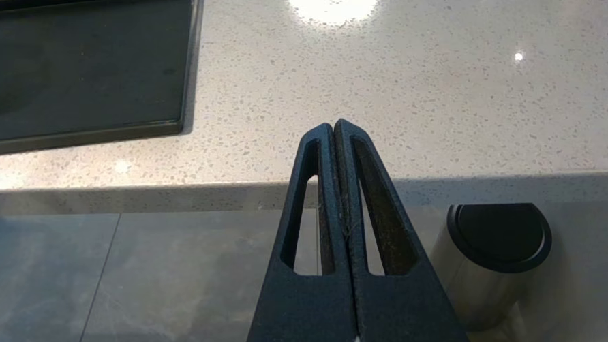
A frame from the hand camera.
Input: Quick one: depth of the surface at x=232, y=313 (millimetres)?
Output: ~1031 millimetres
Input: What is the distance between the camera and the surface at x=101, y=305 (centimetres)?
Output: ~106.0 centimetres
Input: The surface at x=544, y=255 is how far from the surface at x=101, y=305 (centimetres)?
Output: ~98.3 centimetres
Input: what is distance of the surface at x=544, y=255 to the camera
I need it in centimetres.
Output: ~79.4 centimetres
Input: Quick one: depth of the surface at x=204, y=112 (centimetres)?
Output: ~36.7 centimetres
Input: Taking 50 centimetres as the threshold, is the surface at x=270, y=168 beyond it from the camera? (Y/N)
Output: N
